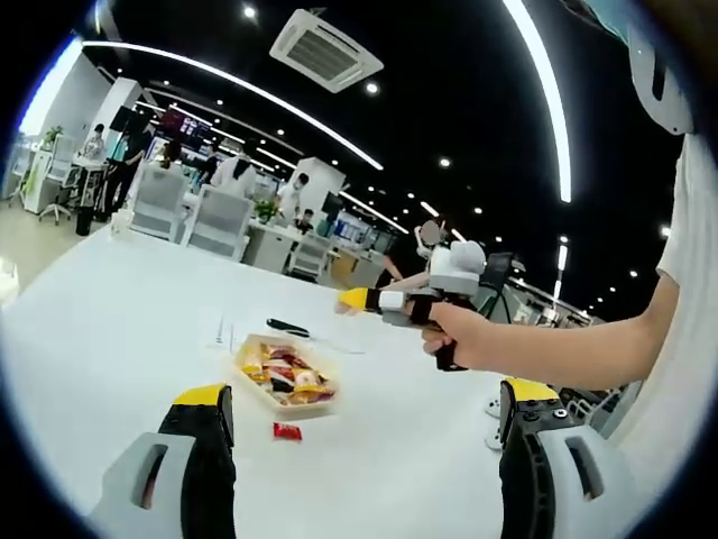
Q: nearer the camera? point column 508, row 168 or the shallow container at column 282, row 377
A: The shallow container at column 282, row 377.
Q: nearer the camera? point column 174, row 257 or point column 494, row 437
A: Point column 494, row 437.
Q: nearer the camera? point column 334, row 156 or point column 252, row 239
A: Point column 252, row 239.
